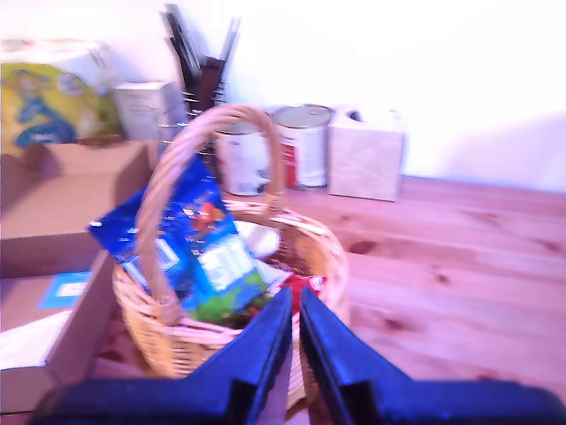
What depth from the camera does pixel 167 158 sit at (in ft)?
0.83

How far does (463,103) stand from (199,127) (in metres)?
0.51

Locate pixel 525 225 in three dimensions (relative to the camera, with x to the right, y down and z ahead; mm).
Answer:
(341, 15, 580)

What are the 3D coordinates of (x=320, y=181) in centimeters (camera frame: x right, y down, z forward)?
(5.5, -5.7, 68.8)

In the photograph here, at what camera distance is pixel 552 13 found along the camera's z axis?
1.743 feet

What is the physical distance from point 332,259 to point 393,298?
15.0cm

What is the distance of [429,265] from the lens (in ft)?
1.71

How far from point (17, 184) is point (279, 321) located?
0.67m

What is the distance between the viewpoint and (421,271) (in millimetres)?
513

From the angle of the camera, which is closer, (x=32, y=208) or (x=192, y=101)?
(x=32, y=208)

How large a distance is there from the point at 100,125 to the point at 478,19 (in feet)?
2.06

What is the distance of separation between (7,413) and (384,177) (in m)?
0.55

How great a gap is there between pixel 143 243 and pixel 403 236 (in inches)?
16.14

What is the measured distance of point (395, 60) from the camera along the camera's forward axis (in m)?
0.62

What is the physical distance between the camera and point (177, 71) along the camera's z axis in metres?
0.75

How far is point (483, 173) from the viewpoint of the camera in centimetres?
67.8

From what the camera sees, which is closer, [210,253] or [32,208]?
[210,253]

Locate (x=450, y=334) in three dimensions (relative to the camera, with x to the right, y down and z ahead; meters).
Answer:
(0.173, 0.128, 0.430)

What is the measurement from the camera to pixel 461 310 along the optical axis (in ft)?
1.50

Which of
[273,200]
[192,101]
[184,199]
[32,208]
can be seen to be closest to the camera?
[184,199]

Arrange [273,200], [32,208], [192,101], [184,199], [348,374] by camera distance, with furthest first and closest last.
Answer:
[192,101], [32,208], [273,200], [184,199], [348,374]

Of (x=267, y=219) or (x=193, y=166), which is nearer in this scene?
(x=193, y=166)

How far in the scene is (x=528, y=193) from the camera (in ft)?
2.13
